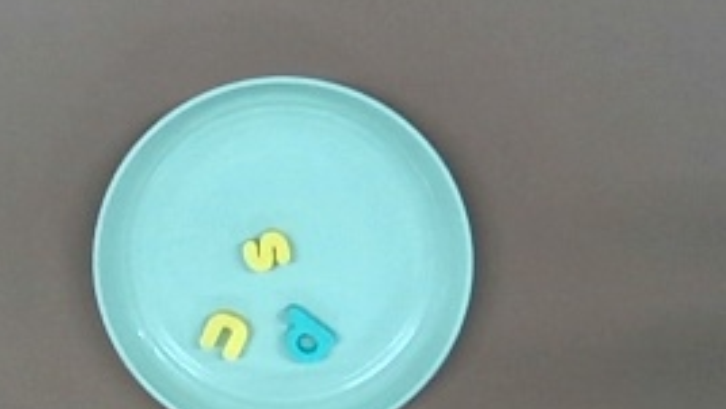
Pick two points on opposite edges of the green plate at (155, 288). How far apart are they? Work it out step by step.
Real span: about 20.0 cm
Edge pixels: (93, 261), (475, 261)
Span in pixels = 475 - 93 = 382 px
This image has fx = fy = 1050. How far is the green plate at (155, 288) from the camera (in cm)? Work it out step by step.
Distance from the camera = focal length * real span / span in pixels = 1050 * 20.0 / 382 = 55.0 cm
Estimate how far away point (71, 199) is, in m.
0.569
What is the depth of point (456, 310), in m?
0.552
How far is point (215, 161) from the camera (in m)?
0.556
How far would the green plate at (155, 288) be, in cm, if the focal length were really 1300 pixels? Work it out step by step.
Distance from the camera = focal length * real span / span in pixels = 1300 * 20.0 / 382 = 68.1 cm
